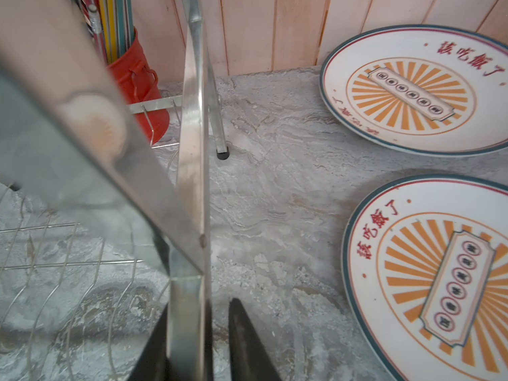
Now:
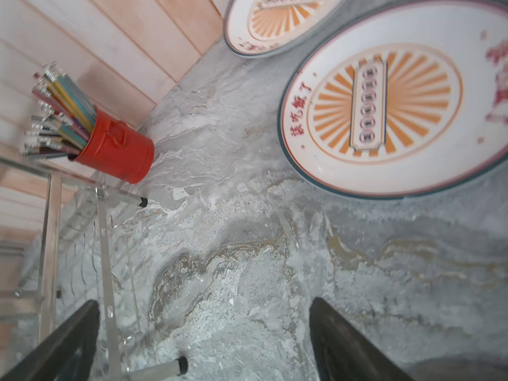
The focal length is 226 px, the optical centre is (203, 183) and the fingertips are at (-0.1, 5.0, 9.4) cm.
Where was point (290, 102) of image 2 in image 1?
[370, 212]
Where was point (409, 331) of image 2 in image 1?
out of view
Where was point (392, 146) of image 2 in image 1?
[471, 357]
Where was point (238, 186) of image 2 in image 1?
[256, 257]
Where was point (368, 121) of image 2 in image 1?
[452, 305]
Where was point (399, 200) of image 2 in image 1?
out of view
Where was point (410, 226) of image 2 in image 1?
out of view
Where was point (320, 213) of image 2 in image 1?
[349, 370]
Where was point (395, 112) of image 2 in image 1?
[486, 317]
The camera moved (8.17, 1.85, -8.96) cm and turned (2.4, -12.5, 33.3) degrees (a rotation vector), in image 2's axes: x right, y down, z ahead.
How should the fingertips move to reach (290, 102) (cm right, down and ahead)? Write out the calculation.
Same point in image 1: (370, 212)
Lens distortion: small
Without the rotation = (370, 212) rotated by (-2.4, 12.5, -33.3) degrees = (447, 95)
Disparity in x = 447 - 290 = 157 px
Pixels from centre = 447 - 203 = 244 px
Depth = (focal length * move right - pixels from centre * move ahead) / disparity = (226 * 8.17 - 244 * (-8.96)) / 157 = (1846.42 - (-2186.24)) / 157 = 4032.66 / 157 = 25.7 cm
Right of the camera ≈ 10.0 cm
Down from the camera ≈ -8.7 cm
Offset = (right, down, depth) - fingertips = (10.0, -8.7, 25.7) - (-0.1, 5.0, 9.4) = (10.1, -13.7, 16.3) cm
Is that point where the fingertips would close? no
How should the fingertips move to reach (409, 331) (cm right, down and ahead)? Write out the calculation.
Same point in image 1: out of view, so can't triangulate
Estimated depth ≈ 15.8 cm
Right of the camera ≈ 14.5 cm
Down from the camera ≈ 9.8 cm
Offset = (right, down, depth) - fingertips = (14.5, 9.8, 15.8) - (-0.1, 5.0, 9.4) = (14.6, 4.8, 6.4) cm
Is that point where the fingertips would close? no
